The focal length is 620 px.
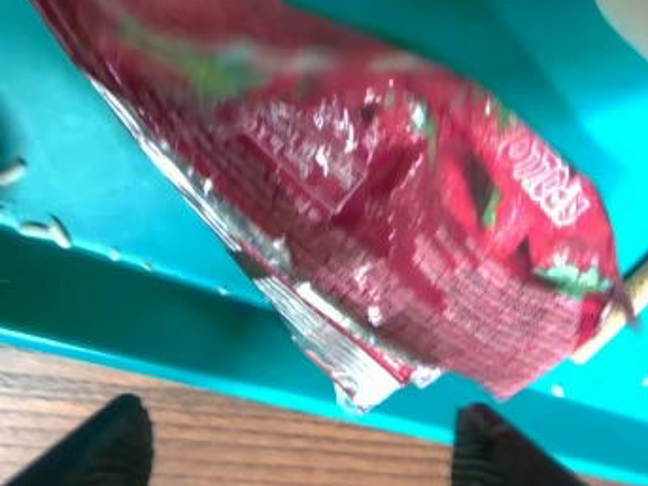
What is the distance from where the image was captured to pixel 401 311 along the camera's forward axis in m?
0.09

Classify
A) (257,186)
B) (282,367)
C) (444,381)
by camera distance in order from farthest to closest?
(444,381)
(282,367)
(257,186)

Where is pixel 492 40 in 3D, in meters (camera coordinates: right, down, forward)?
(0.032, -0.039, 0.117)

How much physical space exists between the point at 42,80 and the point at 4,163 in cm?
1.9

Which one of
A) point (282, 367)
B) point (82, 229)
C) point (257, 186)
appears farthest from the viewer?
point (282, 367)

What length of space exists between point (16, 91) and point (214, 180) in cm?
4.9

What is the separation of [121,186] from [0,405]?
0.245 ft

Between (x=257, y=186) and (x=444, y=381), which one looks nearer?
(x=257, y=186)

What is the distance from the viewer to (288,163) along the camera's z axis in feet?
0.26

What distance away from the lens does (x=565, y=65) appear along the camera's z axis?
12.4 cm

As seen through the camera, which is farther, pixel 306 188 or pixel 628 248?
pixel 628 248

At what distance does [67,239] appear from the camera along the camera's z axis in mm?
124

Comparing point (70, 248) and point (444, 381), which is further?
point (444, 381)

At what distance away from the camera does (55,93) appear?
0.10 metres

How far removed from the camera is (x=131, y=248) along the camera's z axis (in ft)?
0.42

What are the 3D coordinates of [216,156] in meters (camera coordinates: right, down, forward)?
(-0.014, -0.011, 0.079)

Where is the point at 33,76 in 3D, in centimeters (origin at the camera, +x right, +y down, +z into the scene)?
(-5.0, -2.9, 10.3)

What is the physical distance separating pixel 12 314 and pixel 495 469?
3.62 inches

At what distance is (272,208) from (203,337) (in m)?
0.07

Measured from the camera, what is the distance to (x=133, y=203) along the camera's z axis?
123 millimetres

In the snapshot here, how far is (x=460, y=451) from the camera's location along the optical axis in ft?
0.31

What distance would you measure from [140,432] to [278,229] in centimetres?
3.8

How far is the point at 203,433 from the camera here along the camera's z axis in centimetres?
17.6
